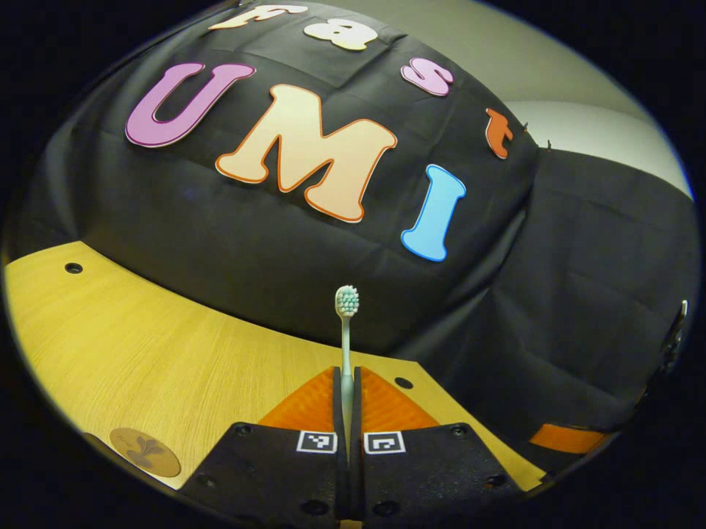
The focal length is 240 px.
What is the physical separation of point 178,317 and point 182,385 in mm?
201

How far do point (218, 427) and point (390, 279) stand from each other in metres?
0.538

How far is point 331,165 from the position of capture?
1.606 feet

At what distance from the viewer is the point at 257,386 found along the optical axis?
0.305 meters

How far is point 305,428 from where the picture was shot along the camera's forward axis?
73mm

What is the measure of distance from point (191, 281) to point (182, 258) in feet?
0.213

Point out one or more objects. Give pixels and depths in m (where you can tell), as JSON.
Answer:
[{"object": "pale toothbrush", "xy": [346, 309], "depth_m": 0.154}, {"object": "round brown coaster", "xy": [144, 452]}]

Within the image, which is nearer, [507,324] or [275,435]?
[275,435]

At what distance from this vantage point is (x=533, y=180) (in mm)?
745

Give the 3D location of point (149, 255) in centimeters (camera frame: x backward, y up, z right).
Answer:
(-39.6, 2.9, -47.3)

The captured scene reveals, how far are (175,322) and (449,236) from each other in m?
0.731

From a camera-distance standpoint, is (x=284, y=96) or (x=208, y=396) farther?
(x=284, y=96)

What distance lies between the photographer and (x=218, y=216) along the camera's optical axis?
0.439m

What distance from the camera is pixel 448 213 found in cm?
62.9

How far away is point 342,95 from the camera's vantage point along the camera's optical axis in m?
0.441

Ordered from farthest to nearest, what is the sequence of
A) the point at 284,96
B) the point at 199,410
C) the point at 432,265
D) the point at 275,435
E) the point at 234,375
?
the point at 432,265 → the point at 284,96 → the point at 234,375 → the point at 199,410 → the point at 275,435

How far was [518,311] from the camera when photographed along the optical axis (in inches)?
25.31

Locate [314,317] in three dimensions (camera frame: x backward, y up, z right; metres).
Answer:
(-0.579, -0.152, -0.098)
